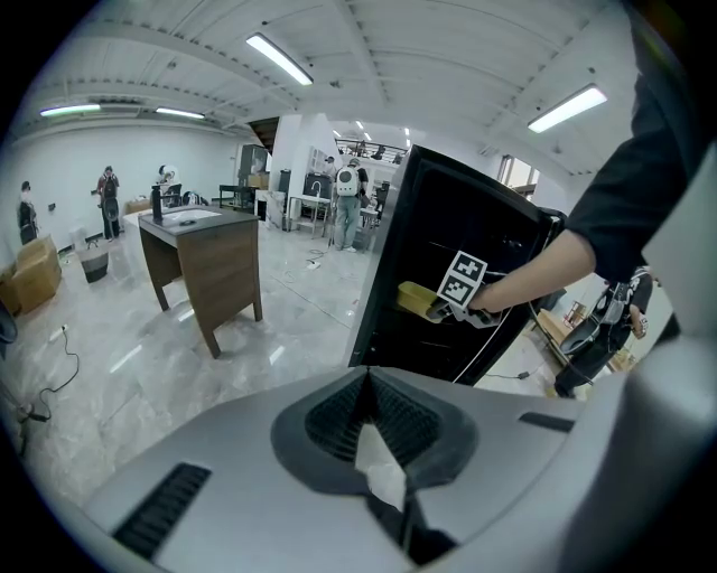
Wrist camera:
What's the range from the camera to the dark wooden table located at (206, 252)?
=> 58.7 cm
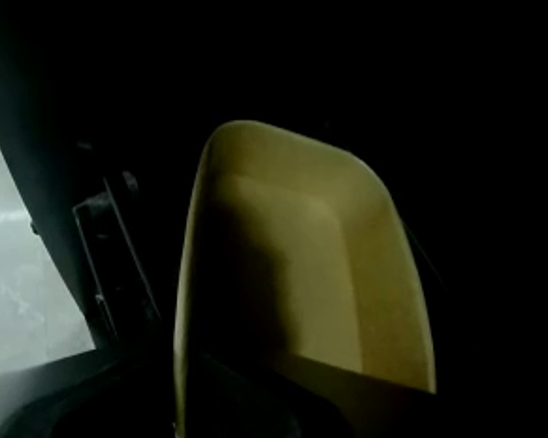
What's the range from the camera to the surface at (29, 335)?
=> 52.4 cm
